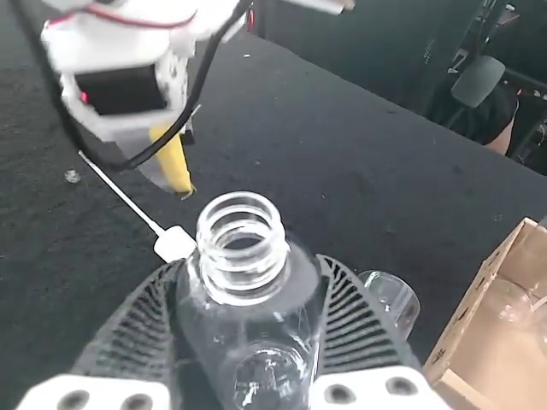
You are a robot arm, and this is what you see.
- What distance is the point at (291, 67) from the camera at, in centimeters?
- 41.8 cm
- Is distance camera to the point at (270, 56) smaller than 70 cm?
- yes
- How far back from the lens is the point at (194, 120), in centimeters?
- 34.0 cm
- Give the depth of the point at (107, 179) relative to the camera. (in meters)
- 0.281 m
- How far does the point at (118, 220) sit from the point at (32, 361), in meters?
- 0.095 m
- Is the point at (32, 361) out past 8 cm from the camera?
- yes
